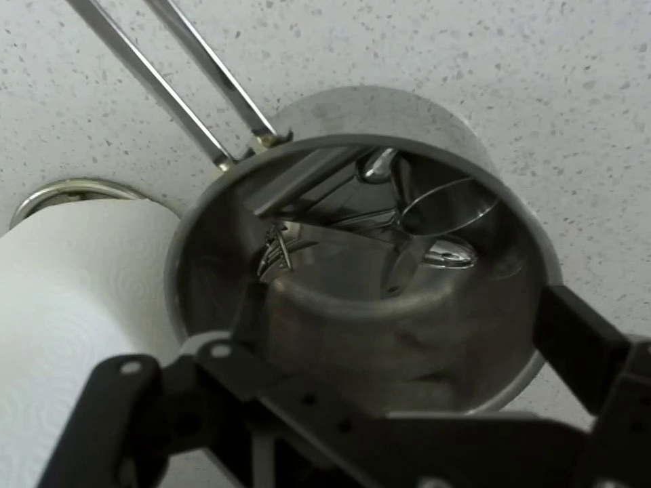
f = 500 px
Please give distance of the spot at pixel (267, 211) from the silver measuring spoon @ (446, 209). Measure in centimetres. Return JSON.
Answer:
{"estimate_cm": 9.7}
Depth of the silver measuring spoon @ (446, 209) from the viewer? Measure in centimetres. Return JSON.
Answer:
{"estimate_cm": 26.8}
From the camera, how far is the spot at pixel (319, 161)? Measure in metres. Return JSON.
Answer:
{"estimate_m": 0.256}
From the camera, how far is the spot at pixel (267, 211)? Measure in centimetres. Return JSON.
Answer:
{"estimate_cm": 27.6}
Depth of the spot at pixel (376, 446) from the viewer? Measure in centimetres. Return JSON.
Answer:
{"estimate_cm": 7.7}
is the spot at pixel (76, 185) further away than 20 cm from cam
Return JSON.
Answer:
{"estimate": true}
